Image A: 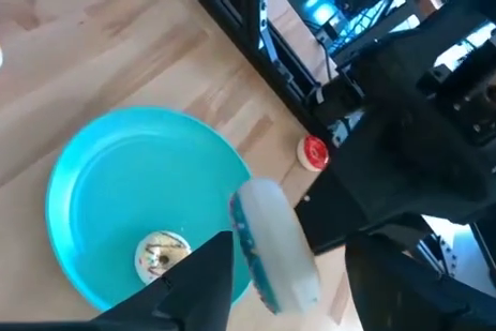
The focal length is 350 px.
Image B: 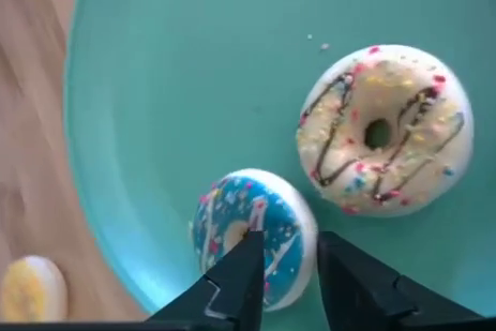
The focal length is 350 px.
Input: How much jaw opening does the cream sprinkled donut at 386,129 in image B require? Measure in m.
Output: 0.046
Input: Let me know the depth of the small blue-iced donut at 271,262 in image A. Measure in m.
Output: 0.107
